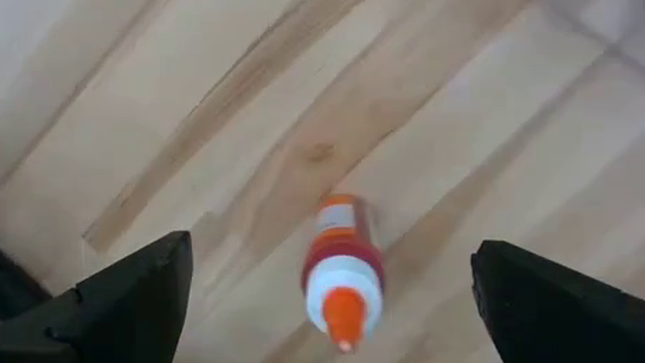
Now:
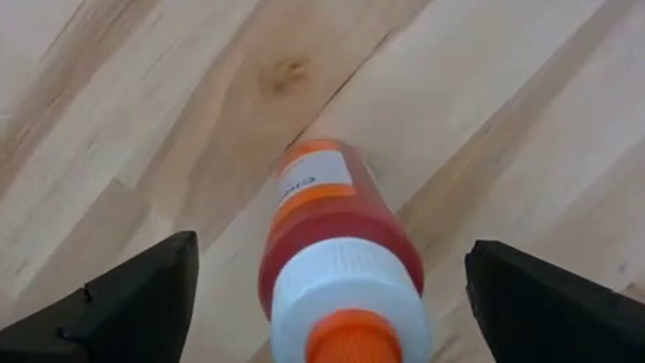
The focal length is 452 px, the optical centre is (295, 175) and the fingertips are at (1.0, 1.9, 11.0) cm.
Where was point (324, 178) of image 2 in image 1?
[339, 223]
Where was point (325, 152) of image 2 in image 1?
[343, 205]
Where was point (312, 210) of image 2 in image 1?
[329, 242]
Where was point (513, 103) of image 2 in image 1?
[469, 179]
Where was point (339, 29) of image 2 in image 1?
[356, 128]
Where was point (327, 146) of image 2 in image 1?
[345, 200]
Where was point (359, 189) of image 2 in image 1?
[359, 232]
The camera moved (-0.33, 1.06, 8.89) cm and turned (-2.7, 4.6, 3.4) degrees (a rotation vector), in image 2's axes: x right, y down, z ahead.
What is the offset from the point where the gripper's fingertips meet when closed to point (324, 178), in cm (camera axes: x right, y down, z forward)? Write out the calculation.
Same point in image 1: (339, 223)
Lens distortion: small
Corrected for the turn = (339, 223) rotated by (2.7, -4.6, -3.4) degrees = (305, 200)
Disparity in y = 200 − 178 = 22 px
Pixels from centre = 200 − 175 = 25 px
Depth = (focal length × move down − pixels from centre × move ahead) ÷ disparity = (452 × 1.06 − 25 × 8.89) ÷ 22 = (479.12 − 222.25) ÷ 22 = 256.87 ÷ 22 = 11.7 cm
Right of the camera = (x − centre x) × depth ÷ focal length = (324 − 295) × 11.7 ÷ 452 = 0.8 cm
Down from the camera = (y − centre y) × depth ÷ focal length = (178 − 175) × 11.7 ÷ 452 = 0.1 cm
From the fingertips = (right, down, depth) − fingertips = (0.8, 0.1, 11.7) − (1.0, 1.9, 11.0) = (-0.2, -1.8, 0.7) cm
Between the fingers? maybe
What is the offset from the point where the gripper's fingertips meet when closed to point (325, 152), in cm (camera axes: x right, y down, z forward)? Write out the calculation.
Same point in image 1: (343, 205)
Lens distortion: small
Corrected for the turn = (343, 205) rotated by (2.7, -4.6, -3.4) degrees = (308, 182)
Disparity in y = 182 − 152 = 30 px
Pixels from centre = 182 − 175 = 7 px
Depth = (focal length × move down − pixels from centre × move ahead) ÷ disparity = (452 × 1.06 − 7 × 8.89) ÷ 30 = (479.12 − 62.23) ÷ 30 = 416.89 ÷ 30 = 13.9 cm
Right of the camera = (x − centre x) × depth ÷ focal length = (325 − 295) × 13.9 ÷ 452 = 0.9 cm
Down from the camera = (y − centre y) × depth ÷ focal length = (152 − 175) × 13.9 ÷ 452 = -0.7 cm
From the fingertips = (right, down, depth) − fingertips = (0.9, -0.7, 13.9) − (1.0, 1.9, 11.0) = (-0.1, -2.6, 2.9) cm
Between the fingers? no
